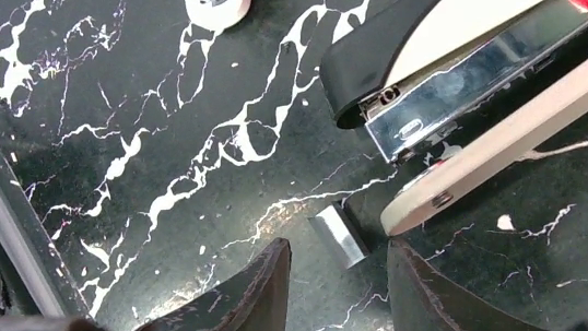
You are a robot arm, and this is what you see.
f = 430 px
From the fingertips, how far forward (along the gripper axis) is the stapler at 430,61? Reply in plain English.
Answer: Close to 4 centimeters.
What's the left-right separation from the fingertips to the stapler at 430,61? Reply in plain English.
Answer: Roughly 3 centimeters right for the stapler at 430,61.
